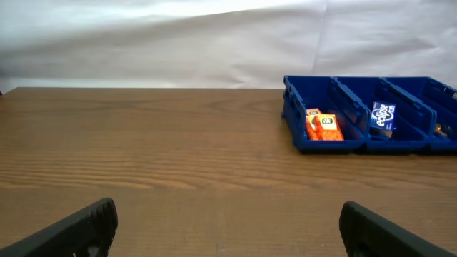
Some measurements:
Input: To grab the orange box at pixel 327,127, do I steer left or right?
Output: right
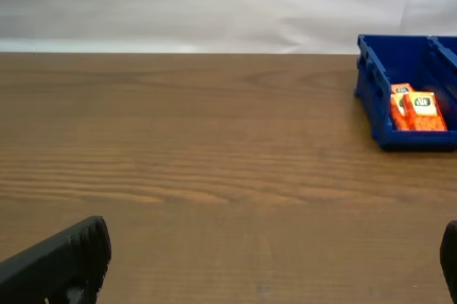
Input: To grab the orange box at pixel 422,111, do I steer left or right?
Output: right
